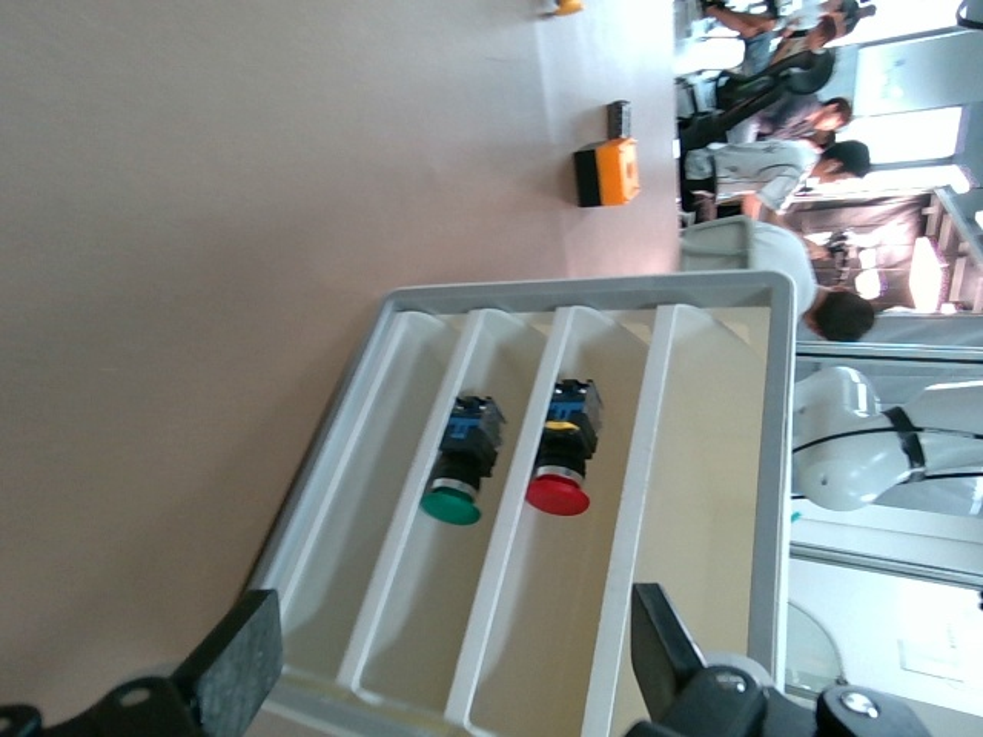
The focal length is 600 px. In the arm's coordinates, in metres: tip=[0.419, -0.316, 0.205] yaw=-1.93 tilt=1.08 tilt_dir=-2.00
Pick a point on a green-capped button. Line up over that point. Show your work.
Green-capped button: at (456, 476)
Where the gripper would land: (53, 489)
Gap right in the image: about 0.164 m
Gap up in the image: about -0.028 m (measured parallel to the ground, though from here the point appears above the landing spot)
Image right, in the arm's axes = (cos(yaw), sin(yaw)) = (cos(-1.93), sin(-1.93)) = (-0.352, -0.936)
Image up, in the arm's axes = (-sin(yaw), cos(yaw)) = (0.936, -0.352)
Move = gap right * image right + gap up * image up = 0.164 * (-0.352, -0.936) + (-0.028) * (0.936, -0.352) = (-0.084, -0.144) m
Target = tip + move = (0.419, -0.316) + (-0.084, -0.144) = (0.335, -0.460) m
Distance to move = sqrt((-0.084)^2 + (-0.144)^2) = 0.167 m
Lined up before the move (within 0.02 m)? 0.167 >= 0.02, so no
